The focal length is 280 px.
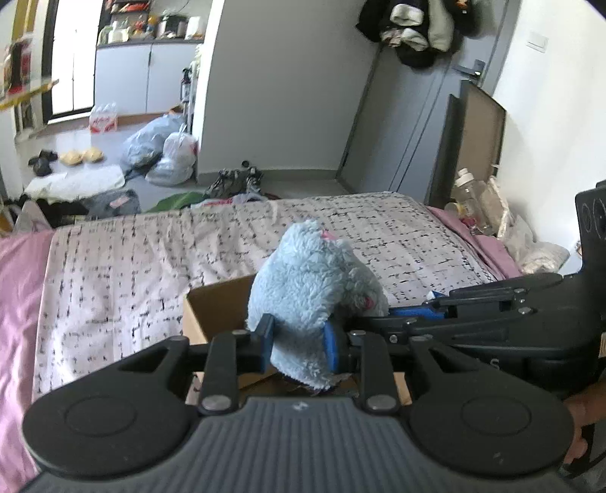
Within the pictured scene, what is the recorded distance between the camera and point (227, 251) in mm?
458

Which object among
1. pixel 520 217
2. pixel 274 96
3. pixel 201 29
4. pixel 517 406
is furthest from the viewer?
pixel 201 29

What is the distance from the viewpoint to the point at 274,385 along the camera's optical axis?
294mm

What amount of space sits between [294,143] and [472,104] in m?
1.064

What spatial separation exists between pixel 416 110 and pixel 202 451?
5.046 ft

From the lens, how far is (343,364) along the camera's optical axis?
0.101m

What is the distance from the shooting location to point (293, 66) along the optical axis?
122.8 cm

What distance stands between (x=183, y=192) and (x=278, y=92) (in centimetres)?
72.1

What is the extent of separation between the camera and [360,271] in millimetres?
151

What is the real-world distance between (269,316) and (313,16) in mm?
1522

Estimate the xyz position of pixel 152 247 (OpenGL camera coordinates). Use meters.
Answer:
(-0.239, 0.010, -0.418)

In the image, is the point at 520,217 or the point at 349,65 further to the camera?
the point at 349,65

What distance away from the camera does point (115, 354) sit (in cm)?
27.7

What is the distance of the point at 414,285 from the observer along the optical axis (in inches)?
19.71

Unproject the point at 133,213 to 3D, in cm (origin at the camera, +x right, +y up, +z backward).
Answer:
(-76.9, 18.8, -114.8)

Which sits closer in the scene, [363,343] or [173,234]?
[363,343]

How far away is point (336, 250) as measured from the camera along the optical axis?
15.0 cm

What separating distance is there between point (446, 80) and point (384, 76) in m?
0.435

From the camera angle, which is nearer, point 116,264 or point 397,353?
point 397,353

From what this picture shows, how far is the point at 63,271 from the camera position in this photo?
0.333 m

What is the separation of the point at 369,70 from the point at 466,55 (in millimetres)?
655

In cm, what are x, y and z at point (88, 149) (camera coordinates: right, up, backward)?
(-141.6, 70.1, -140.7)

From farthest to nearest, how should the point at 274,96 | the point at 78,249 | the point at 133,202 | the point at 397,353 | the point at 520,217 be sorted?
the point at 274,96 → the point at 133,202 → the point at 520,217 → the point at 78,249 → the point at 397,353
